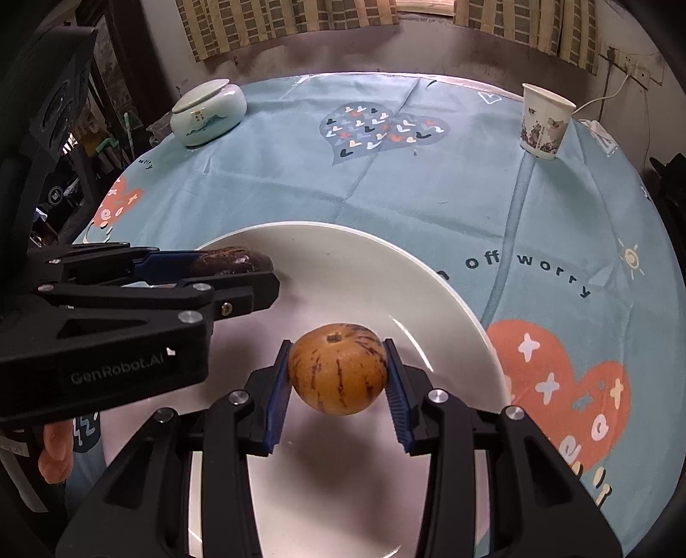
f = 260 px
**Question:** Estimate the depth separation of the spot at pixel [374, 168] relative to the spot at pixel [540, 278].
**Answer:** approx. 87 millimeters

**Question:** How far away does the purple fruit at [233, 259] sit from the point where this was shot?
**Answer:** approx. 136 millimeters

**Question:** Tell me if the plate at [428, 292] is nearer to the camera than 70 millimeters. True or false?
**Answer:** false

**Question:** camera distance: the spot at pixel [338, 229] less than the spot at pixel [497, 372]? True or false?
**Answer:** false

